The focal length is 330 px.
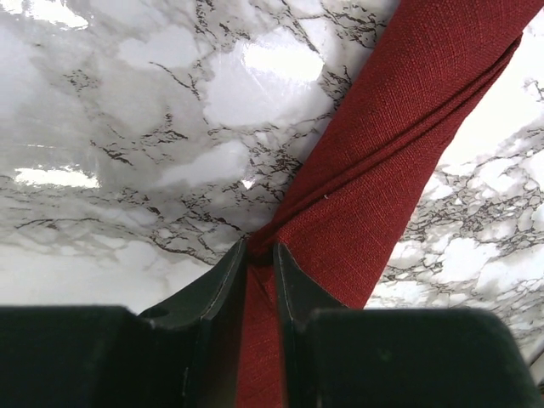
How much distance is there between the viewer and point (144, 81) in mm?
124

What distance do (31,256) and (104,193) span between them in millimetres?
41

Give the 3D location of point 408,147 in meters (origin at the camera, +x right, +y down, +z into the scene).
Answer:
(0.060, -0.027, 0.148)

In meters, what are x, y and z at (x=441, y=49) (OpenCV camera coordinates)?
(0.068, -0.064, 0.133)

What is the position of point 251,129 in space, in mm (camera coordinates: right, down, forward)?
(-10, -35, 147)

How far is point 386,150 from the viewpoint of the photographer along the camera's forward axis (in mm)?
147

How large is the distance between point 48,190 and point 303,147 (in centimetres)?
10.9

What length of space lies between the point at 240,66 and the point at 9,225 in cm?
11.1

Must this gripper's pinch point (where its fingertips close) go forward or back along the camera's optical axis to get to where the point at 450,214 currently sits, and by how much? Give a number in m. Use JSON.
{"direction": "forward", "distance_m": 0.072}

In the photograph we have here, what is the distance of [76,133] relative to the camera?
0.124m

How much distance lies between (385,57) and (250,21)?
0.058 metres

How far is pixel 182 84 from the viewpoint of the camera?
129mm

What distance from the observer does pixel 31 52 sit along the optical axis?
0.109m

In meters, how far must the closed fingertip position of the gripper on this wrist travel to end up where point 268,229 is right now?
0.011

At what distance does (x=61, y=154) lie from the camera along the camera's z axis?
0.411 ft

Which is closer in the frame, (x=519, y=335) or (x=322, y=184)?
(x=322, y=184)

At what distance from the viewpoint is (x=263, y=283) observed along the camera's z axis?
15.8 centimetres

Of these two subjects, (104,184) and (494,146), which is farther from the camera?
(494,146)

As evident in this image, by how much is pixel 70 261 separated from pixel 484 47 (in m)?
0.199

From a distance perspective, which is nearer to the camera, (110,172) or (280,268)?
(280,268)

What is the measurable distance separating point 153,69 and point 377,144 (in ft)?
0.316

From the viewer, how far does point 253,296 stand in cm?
16.1

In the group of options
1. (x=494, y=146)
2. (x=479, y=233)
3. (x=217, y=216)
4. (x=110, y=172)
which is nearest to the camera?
(x=110, y=172)

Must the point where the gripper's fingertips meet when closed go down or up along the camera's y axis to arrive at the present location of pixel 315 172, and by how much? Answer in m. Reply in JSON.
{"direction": "up", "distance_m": 0.035}

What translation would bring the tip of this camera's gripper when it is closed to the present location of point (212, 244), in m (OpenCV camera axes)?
(-0.024, -0.001, 0.018)

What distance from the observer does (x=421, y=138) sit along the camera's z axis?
147mm

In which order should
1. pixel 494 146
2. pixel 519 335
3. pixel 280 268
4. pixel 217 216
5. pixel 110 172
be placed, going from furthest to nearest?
pixel 519 335
pixel 494 146
pixel 217 216
pixel 110 172
pixel 280 268
